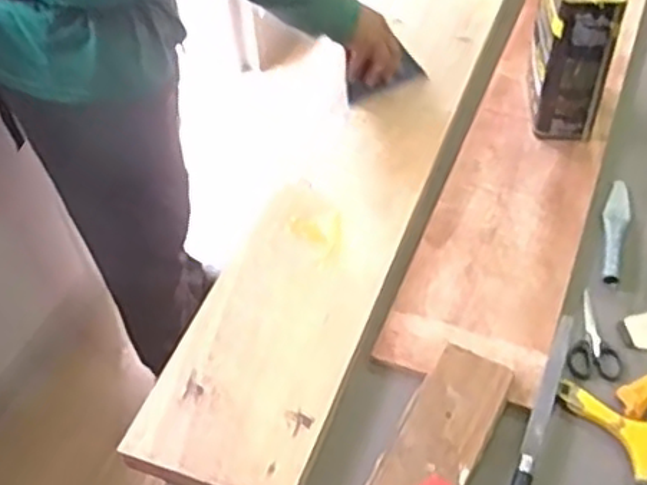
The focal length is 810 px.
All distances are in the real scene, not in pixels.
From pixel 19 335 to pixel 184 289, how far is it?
377 millimetres

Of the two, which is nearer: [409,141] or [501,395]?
[501,395]

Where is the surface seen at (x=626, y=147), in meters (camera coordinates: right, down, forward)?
(0.455, -0.143, 1.199)

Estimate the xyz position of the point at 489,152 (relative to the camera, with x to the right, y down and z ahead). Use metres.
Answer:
(0.250, -0.135, 1.204)

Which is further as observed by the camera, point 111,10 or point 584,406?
point 111,10

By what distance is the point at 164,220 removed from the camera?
4.488 feet

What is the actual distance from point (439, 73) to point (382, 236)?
357 mm

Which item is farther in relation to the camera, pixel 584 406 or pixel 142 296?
pixel 142 296

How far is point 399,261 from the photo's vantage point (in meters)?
1.06

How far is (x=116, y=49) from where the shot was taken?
1.13 m

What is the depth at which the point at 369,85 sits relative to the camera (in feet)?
4.13

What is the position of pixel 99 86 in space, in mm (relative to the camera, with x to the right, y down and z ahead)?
(-314, -219, 1149)

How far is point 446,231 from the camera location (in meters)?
1.10

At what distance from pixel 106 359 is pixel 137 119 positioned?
0.63m

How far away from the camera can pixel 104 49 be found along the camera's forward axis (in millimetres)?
1119

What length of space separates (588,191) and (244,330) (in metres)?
0.53

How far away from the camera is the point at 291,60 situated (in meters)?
2.41

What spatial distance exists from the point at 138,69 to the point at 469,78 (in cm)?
52.0

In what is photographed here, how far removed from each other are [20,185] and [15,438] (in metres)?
0.49

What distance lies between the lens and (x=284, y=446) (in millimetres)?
886

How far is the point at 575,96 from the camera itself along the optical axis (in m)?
1.14

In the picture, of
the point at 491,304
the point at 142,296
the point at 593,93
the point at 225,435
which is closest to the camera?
the point at 225,435

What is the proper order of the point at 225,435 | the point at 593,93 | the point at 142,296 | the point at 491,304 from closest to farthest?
the point at 225,435 → the point at 491,304 → the point at 593,93 → the point at 142,296
